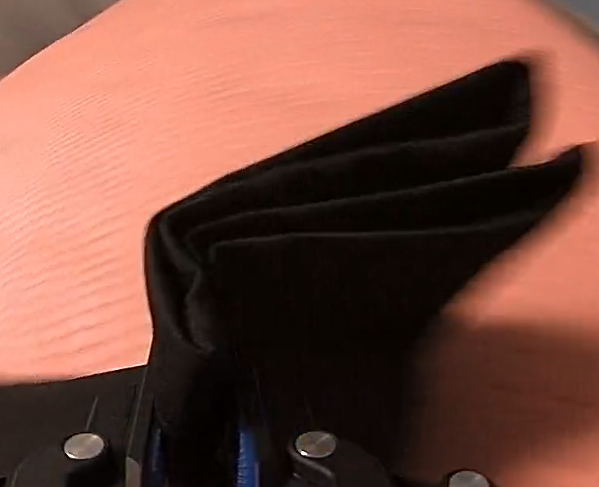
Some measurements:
Q1. How far back from the lens is the spot at (573, 454)?
A1. 229 millimeters

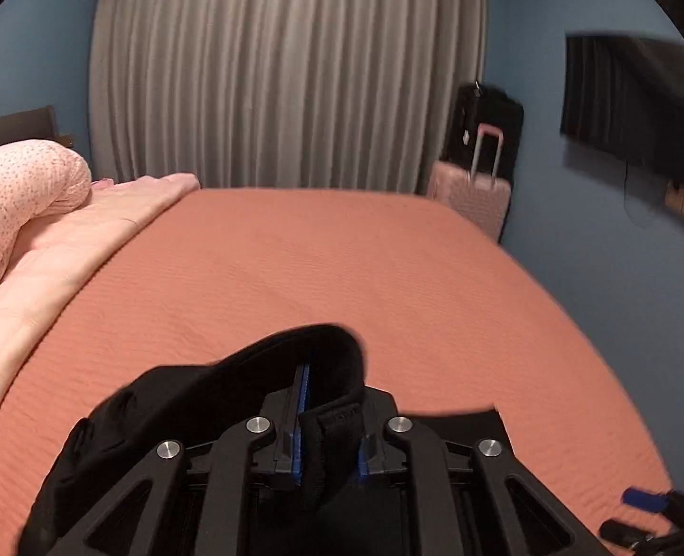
Q2. How far back from the lens is the spot at (483, 104)?
A2. 1262 millimeters

